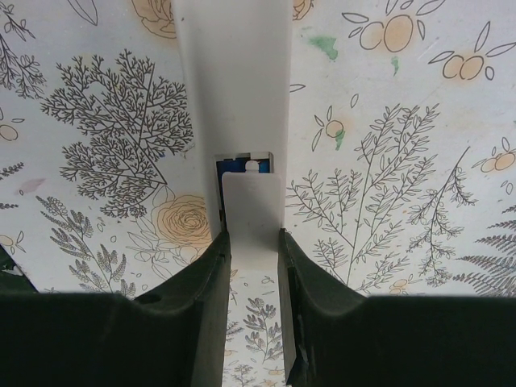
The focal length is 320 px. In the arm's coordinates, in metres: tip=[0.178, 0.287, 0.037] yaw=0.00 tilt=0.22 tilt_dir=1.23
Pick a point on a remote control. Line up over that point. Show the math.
Remote control: at (234, 72)
Spot straight below the gripper: (255, 237)
Gap right in the picture ≈ -0.006 m
Gap up in the picture ≈ 0.076 m
Picture right, in the arm's axes = (cos(yaw), sin(yaw)) = (cos(0.00), sin(0.00)) = (1.000, 0.000)
Picture up, in the arm's axes = (-sin(yaw), cos(yaw)) = (0.000, 1.000)
Move = gap right * picture right + gap up * picture up = -0.006 * (1.000, 0.000) + 0.076 * (0.000, 1.000) = (-0.006, 0.076) m
New position = tip + move = (0.178, 0.287) + (-0.006, 0.076) = (0.172, 0.363) m
Distance to move = sqrt((-0.006)^2 + 0.076^2) = 0.076 m
Already lined up (within 0.02 m)? 0.076 >= 0.02, so no
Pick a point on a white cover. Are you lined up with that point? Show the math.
White cover: at (251, 210)
Spot straight below the gripper: (255, 237)
Gap right in the picture ≈ -0.001 m
Gap up in the picture ≈ 0.018 m
Picture right, in the arm's axes = (cos(yaw), sin(yaw)) = (cos(0.00), sin(0.00)) = (1.000, 0.000)
Picture up, in the arm's axes = (-sin(yaw), cos(yaw)) = (0.000, 1.000)
Move = gap right * picture right + gap up * picture up = -0.001 * (1.000, 0.000) + 0.018 * (0.000, 1.000) = (-0.001, 0.018) m
New position = tip + move = (0.178, 0.287) + (-0.001, 0.018) = (0.177, 0.305) m
Distance to move = sqrt((-0.001)^2 + 0.018^2) = 0.018 m
Lined up (within 0.02 m)? 0.018 < 0.02, so yes
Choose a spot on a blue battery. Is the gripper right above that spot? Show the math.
Blue battery: at (234, 165)
Spot straight below the gripper: (255, 237)
Gap right in the picture ≈ -0.008 m
Gap up in the picture ≈ 0.040 m
Picture right, in the arm's axes = (cos(yaw), sin(yaw)) = (cos(0.00), sin(0.00)) = (1.000, 0.000)
Picture up, in the arm's axes = (-sin(yaw), cos(yaw)) = (0.000, 1.000)
Move = gap right * picture right + gap up * picture up = -0.008 * (1.000, 0.000) + 0.040 * (0.000, 1.000) = (-0.008, 0.040) m
New position = tip + move = (0.178, 0.287) + (-0.008, 0.040) = (0.170, 0.327) m
Distance to move = sqrt((-0.008)^2 + 0.040^2) = 0.041 m
Lined up (within 0.02 m)? 0.041 >= 0.02, so no
